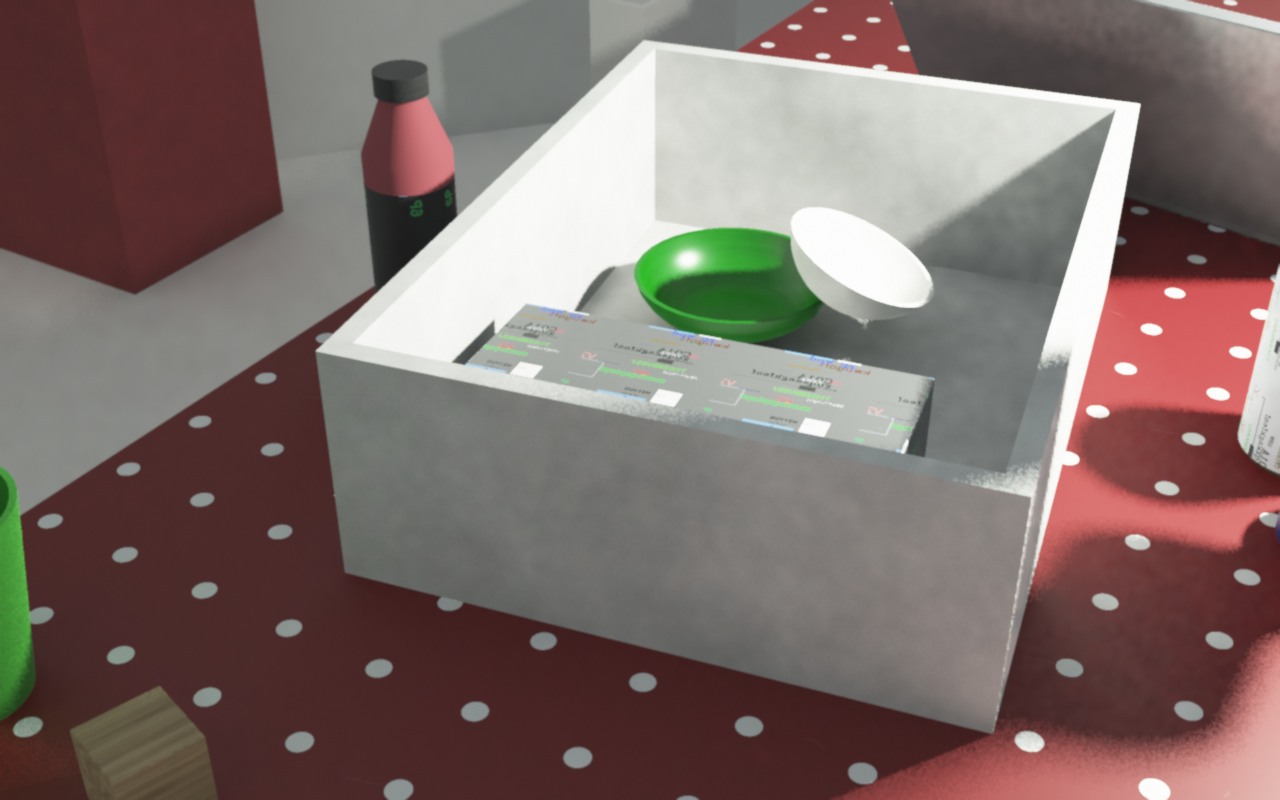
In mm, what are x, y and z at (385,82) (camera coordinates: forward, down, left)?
(834, -168, 135)

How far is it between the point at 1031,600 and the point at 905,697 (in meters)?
0.099

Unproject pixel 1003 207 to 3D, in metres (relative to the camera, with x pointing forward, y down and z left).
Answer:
(0.942, -0.115, -0.217)

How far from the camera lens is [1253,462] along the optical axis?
2.641 feet

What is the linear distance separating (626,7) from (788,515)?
171.6cm

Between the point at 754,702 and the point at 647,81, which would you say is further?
the point at 647,81

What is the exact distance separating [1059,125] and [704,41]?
1.551 m

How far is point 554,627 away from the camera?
0.699 meters

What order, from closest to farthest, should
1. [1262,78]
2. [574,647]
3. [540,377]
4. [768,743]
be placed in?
1. [768,743]
2. [574,647]
3. [540,377]
4. [1262,78]

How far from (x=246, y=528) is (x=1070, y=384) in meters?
0.394

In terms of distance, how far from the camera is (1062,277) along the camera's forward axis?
952mm

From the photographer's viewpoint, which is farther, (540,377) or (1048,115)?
(1048,115)

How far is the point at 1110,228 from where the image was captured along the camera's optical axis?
2.703ft

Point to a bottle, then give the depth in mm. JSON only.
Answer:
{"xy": [405, 169], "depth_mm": 849}

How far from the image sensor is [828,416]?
28.04 inches

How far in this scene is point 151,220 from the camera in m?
2.721

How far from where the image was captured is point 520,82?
3.305 meters

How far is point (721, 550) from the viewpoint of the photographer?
2.113 ft

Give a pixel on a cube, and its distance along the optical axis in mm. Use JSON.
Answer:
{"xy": [144, 753], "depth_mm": 585}
